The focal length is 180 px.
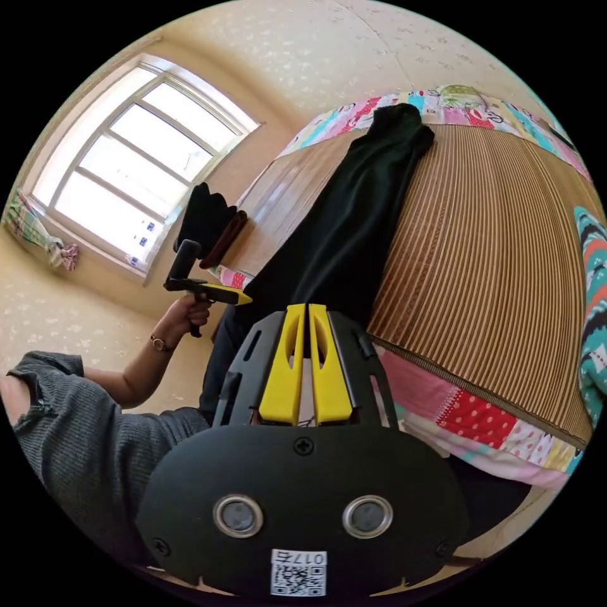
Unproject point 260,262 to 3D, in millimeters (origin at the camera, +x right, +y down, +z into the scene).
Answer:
(-138, -152, 537)

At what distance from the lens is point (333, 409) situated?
6.1 cm

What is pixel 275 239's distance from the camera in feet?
1.753

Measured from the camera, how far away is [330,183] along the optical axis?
43.9 centimetres

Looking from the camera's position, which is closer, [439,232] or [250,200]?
[439,232]

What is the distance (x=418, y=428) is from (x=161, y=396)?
1187 mm

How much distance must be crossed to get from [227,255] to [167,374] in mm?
885

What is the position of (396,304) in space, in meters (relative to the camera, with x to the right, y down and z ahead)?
(0.140, -0.009, 0.249)

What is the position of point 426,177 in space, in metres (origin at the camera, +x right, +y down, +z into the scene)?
(0.277, -0.301, 0.279)

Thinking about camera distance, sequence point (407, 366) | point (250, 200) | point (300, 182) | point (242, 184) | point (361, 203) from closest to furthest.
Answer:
point (407, 366) → point (361, 203) → point (300, 182) → point (250, 200) → point (242, 184)

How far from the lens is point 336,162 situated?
50.8 centimetres

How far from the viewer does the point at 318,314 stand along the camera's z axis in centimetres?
11.0

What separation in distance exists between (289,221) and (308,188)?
0.165 metres

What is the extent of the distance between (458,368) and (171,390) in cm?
128.0

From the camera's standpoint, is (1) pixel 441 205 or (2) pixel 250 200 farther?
(2) pixel 250 200

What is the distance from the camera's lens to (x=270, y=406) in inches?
2.41

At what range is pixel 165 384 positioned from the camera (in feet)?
2.778

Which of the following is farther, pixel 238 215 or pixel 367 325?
pixel 238 215

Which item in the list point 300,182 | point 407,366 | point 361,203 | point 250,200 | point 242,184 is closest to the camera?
point 407,366

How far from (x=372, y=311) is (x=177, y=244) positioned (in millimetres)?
886

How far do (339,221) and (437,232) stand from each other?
0.657ft

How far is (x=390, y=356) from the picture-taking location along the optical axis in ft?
0.750

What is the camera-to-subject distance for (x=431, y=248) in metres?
0.240
